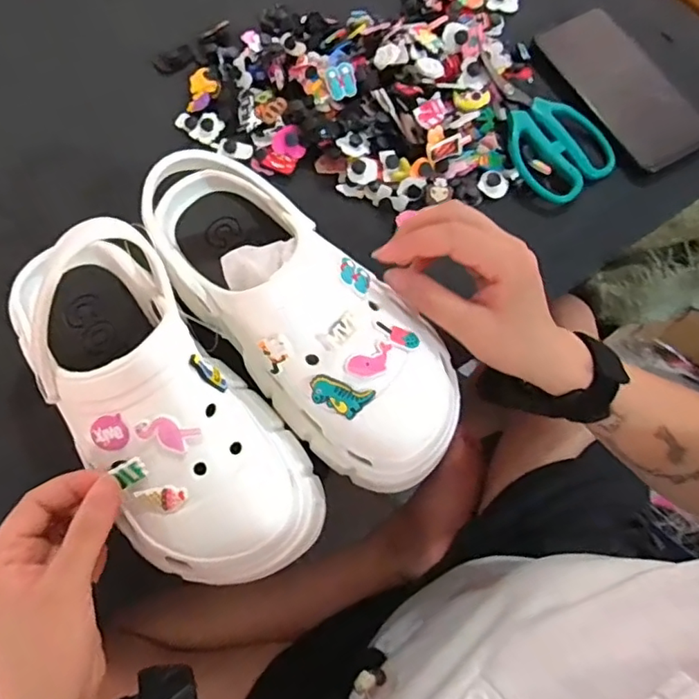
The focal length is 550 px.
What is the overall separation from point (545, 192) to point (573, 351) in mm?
155

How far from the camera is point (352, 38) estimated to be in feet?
1.579

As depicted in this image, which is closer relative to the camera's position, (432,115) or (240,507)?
(240,507)

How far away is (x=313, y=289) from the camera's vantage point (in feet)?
1.005

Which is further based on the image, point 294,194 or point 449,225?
point 294,194

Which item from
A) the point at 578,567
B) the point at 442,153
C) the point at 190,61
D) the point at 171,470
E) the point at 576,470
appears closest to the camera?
the point at 171,470

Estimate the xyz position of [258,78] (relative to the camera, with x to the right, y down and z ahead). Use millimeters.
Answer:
(-80, -238, 484)

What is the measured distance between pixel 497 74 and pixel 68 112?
0.380 meters

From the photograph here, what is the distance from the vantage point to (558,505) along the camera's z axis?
0.625 m

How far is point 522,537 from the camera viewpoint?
0.633 m

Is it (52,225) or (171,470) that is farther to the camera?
(52,225)

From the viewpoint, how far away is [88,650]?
27.5 centimetres

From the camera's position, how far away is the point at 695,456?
0.369 m

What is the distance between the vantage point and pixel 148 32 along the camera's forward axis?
1.737 ft

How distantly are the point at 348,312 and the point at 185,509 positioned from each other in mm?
141

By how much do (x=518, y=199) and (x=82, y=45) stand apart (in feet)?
1.440

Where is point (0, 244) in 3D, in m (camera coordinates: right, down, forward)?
(-0.282, -0.085, 0.446)

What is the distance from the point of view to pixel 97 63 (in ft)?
1.712

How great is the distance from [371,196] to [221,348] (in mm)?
175

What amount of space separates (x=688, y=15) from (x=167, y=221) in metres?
1.763

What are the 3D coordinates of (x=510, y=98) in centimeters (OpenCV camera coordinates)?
(13.3, -20.7, 45.5)

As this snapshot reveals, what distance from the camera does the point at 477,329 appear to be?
1.065 ft

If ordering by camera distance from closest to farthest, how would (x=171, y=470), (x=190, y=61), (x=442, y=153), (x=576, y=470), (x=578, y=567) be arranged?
(x=171, y=470)
(x=578, y=567)
(x=442, y=153)
(x=190, y=61)
(x=576, y=470)
